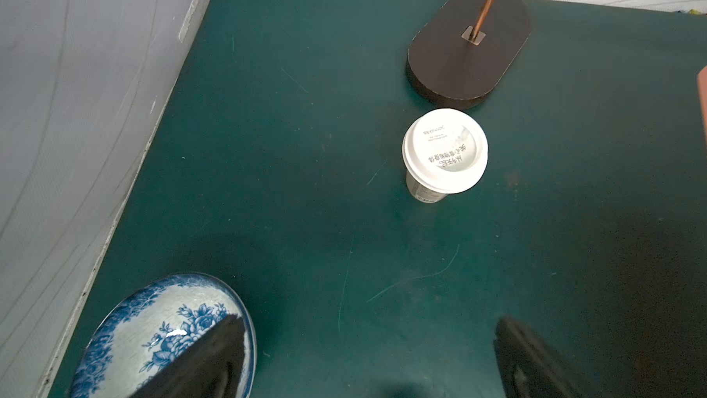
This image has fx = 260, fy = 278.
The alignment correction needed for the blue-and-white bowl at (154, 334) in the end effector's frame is 175 millimeters left and 109 millimeters down.
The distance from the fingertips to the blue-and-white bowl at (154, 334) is 219 millimeters.
